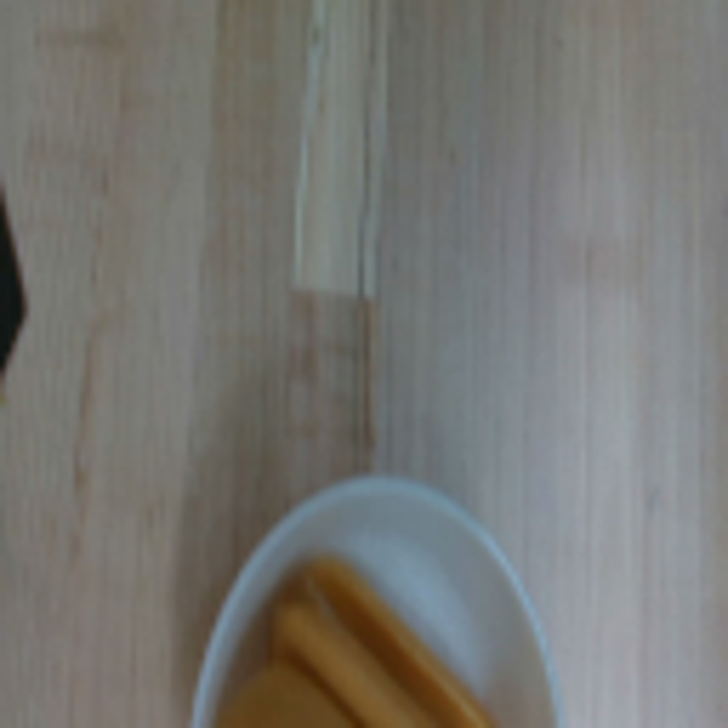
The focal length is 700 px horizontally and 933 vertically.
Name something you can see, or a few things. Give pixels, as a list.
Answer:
- small white bowl (440, 594)

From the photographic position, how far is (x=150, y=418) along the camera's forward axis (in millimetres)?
299

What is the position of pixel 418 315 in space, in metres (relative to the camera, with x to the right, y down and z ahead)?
(0.023, -0.015, 0.306)

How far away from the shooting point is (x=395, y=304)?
0.31 m

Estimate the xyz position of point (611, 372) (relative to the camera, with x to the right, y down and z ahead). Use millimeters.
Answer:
(106, 3, 304)

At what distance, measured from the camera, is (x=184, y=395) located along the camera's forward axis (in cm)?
30.0

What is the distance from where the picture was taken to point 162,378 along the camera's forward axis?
0.988 ft

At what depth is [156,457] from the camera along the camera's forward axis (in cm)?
29.7

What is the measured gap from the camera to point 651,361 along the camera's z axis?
305 mm

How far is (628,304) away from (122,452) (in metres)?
0.22

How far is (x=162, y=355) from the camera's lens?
0.30 m

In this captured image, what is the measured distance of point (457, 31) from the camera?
0.32 m
